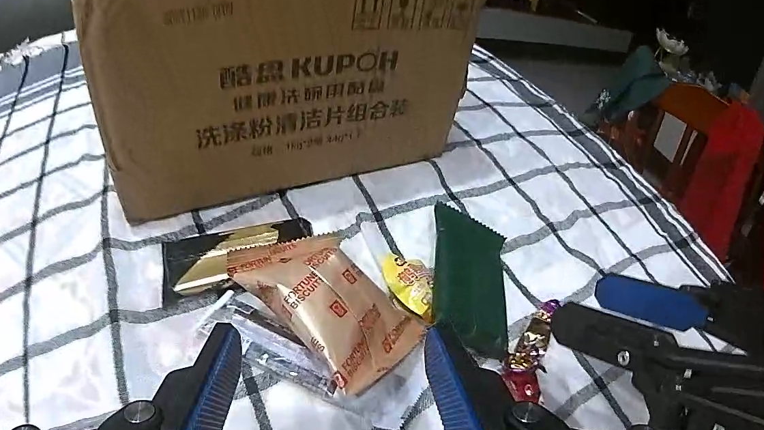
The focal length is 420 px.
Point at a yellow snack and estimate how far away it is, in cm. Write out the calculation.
Position in the image: (407, 280)
Opposite edges: (385, 256), (431, 302)
Apparent size = sqrt((431 - 385)**2 + (302 - 256)**2) = 65 px
Physical size ~ 3.3 cm
Distance from the camera = focal length * physical size / apparent size = 420 * 3.3 / 65 = 21.3 cm
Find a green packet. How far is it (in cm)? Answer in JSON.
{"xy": [468, 283], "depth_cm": 21.0}
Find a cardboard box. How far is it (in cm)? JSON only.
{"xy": [252, 61], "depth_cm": 19.8}
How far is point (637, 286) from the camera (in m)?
0.16
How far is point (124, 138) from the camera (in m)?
0.20
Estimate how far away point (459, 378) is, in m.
0.09
